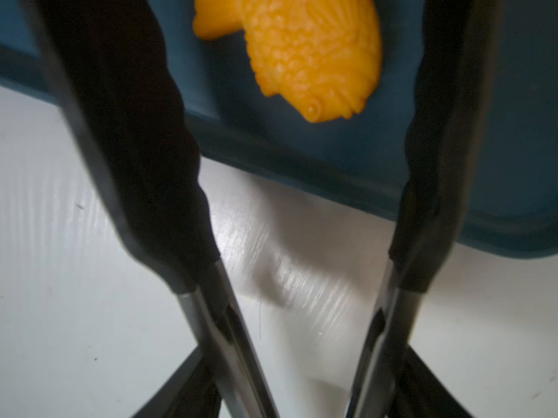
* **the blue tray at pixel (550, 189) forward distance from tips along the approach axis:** 1.1 in
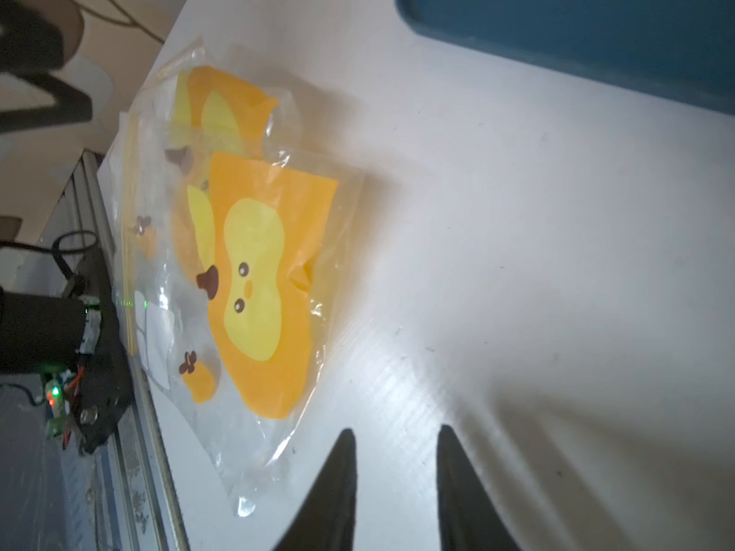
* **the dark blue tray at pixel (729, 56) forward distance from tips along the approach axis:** 2.1 in
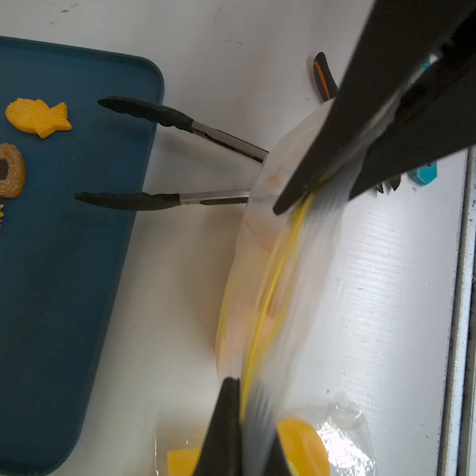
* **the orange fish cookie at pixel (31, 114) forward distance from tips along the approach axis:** 9.6 in
